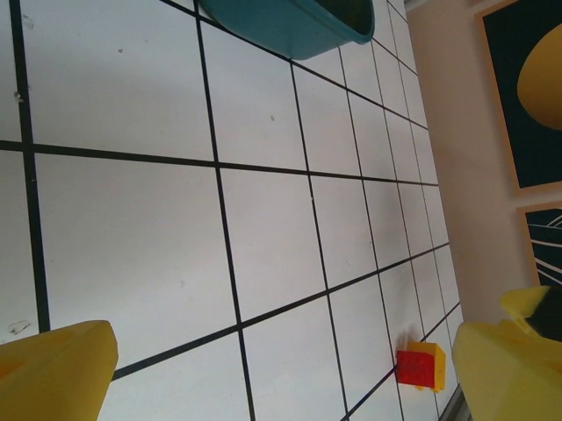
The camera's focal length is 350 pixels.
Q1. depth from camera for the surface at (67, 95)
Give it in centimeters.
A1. 15 centimetres.

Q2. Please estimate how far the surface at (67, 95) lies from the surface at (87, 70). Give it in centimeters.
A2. 2 centimetres.

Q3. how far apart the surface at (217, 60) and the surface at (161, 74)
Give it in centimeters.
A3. 5 centimetres.

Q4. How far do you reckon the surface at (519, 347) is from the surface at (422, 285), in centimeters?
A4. 41 centimetres.

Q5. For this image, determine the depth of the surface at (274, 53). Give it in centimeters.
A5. 28 centimetres.

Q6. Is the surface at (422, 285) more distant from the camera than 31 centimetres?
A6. Yes.

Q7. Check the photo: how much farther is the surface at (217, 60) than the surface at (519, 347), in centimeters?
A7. 16 centimetres.

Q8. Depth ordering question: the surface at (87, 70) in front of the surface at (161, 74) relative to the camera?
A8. Yes.

